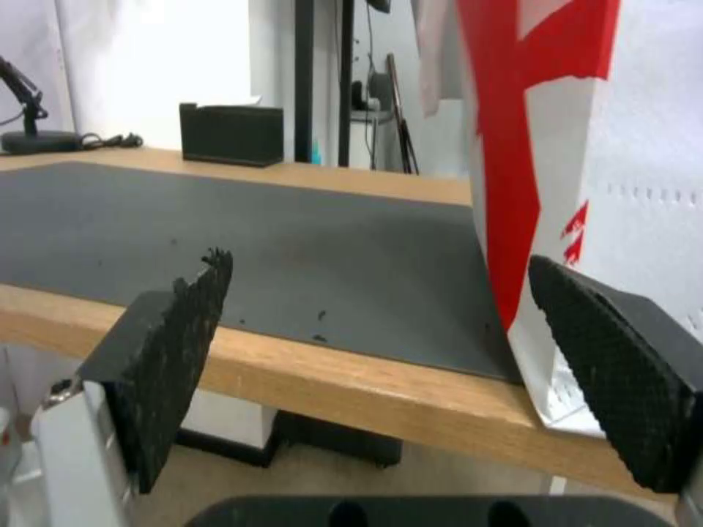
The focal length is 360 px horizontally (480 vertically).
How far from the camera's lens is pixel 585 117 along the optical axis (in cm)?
16.4

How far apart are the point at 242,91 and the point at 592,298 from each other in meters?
0.92

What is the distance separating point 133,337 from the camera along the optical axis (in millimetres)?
81

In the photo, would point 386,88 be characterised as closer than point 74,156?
No

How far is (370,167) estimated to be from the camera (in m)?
1.99

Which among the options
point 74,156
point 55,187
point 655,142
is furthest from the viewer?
point 74,156

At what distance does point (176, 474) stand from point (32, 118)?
0.84 m

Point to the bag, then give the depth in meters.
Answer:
(585, 182), 0.171 meters

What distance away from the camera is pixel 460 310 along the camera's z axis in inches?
12.08

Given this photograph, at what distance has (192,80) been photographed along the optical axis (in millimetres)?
904

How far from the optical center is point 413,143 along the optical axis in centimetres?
295.4

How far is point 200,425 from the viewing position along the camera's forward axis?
3.937 ft

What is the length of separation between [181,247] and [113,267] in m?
0.07

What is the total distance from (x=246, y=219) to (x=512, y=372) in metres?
0.35

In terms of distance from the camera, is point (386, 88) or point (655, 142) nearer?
point (655, 142)

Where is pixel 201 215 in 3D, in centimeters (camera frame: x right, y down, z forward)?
(-20.7, -4.8, 48.1)

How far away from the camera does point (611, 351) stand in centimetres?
8.9

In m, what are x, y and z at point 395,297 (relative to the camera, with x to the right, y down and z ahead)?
(0.037, 0.023, 0.320)
